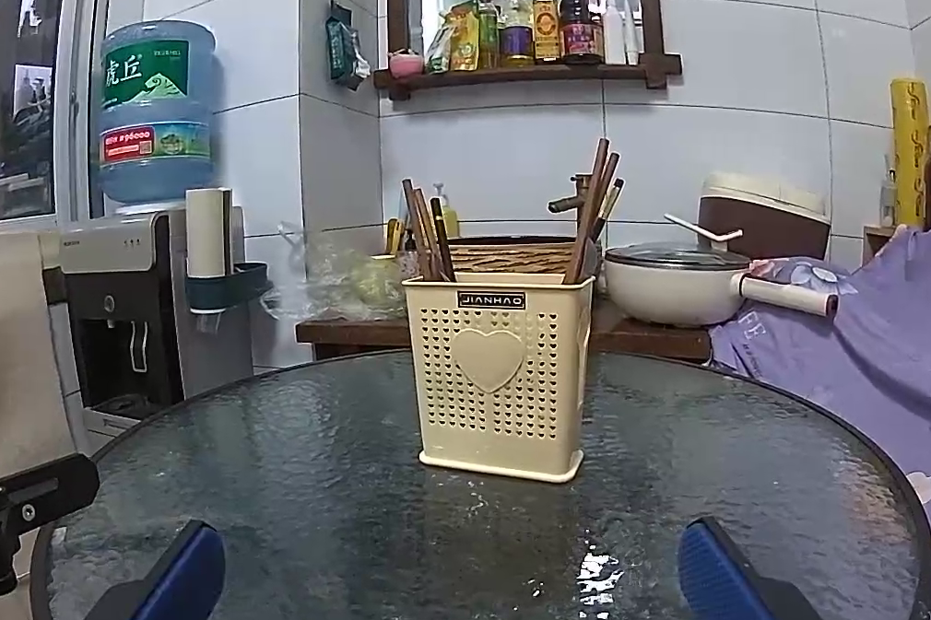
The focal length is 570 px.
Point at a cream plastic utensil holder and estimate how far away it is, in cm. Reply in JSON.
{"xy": [498, 343], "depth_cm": 42.3}
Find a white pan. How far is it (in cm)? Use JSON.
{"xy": [662, 280], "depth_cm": 91.5}
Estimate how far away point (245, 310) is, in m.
1.211
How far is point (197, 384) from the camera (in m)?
1.073
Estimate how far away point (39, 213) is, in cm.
100.6
